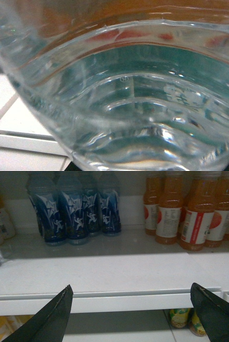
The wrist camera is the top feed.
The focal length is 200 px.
The distance from the camera to the spot at (9,102) is 38.1 centimeters.
The depth of the spot at (18,112) is 36.2 centimeters.
The camera sees the spot at (4,119) at a depth of 35.3 centimeters.
Measured from the camera, the spot at (22,126) is 33.4 centimeters away.
